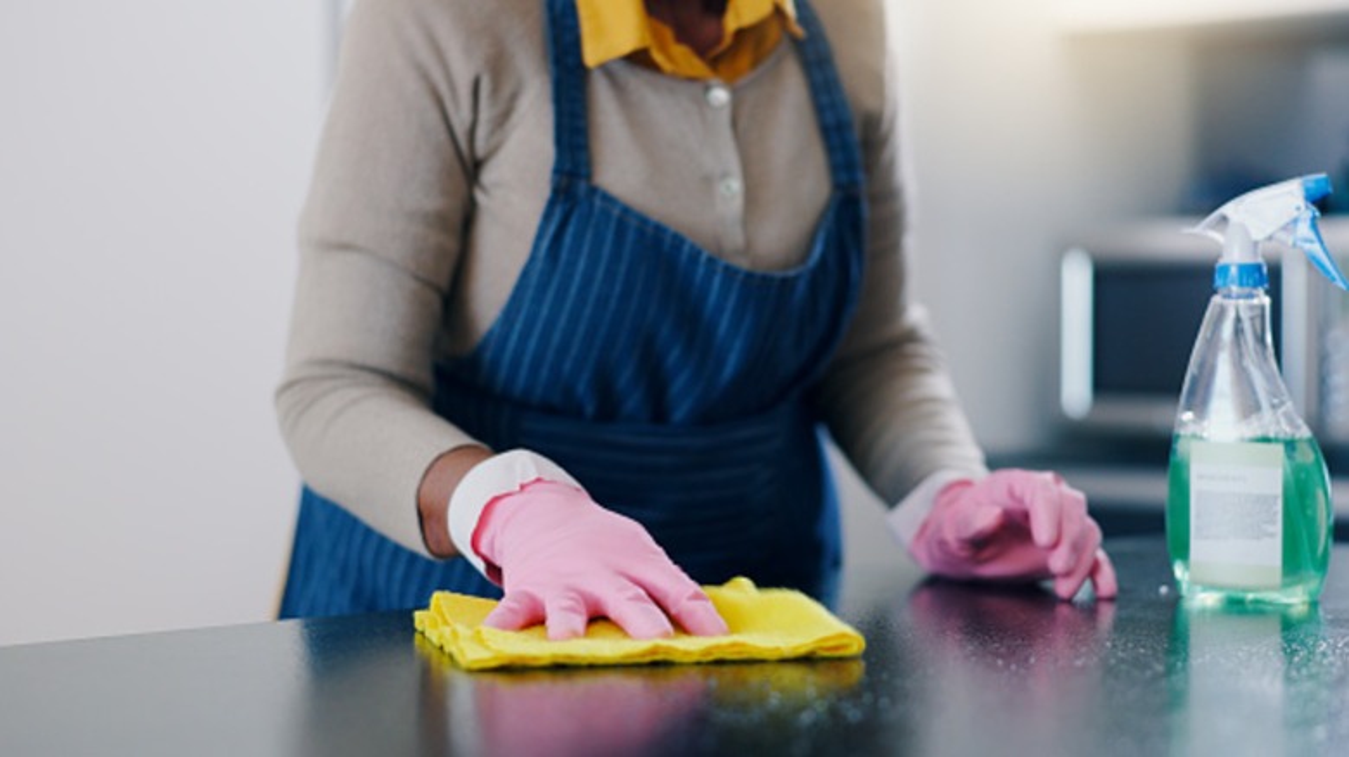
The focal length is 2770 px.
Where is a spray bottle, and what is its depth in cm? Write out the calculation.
Location: (1249, 424)
Opposite edges: (1242, 600), (1259, 189)
Size in the image = √((1259 - 1242)² + (600 - 189)²) = 411 px
Actual size ≈ 26.6 cm
Distance = focal length × actual size / size in the image = 2770 × 26.6 / 411 = 179.3 cm
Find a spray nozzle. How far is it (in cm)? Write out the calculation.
Location: (1272, 223)
Opposite edges: (1192, 232), (1320, 215)
Size in the image = √((1320 - 1192)² + (232 - 215)²) = 129 px
Actual size ≈ 8.3 cm
Distance = focal length × actual size / size in the image = 2770 × 8.3 / 129 = 178.2 cm
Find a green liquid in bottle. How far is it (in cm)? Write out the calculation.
Location: (1294, 522)
Opposite edges: (1168, 541), (1332, 519)
Size in the image = √((1332 - 1168)² + (541 - 519)²) = 165 px
Actual size ≈ 10.7 cm
Distance = focal length × actual size / size in the image = 2770 × 10.7 / 165 = 179.6 cm
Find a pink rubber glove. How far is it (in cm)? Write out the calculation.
Location: (583, 567)
Opposite edges: (476, 527), (725, 624)
Size in the image = √((725 - 476)² + (624 - 527)²) = 267 px
Actual size ≈ 16.0 cm
Distance = focal length × actual size / size in the image = 2770 × 16.0 / 267 = 166.0 cm
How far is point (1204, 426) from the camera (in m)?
1.800
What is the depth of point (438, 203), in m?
2.005
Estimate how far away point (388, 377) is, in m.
1.983
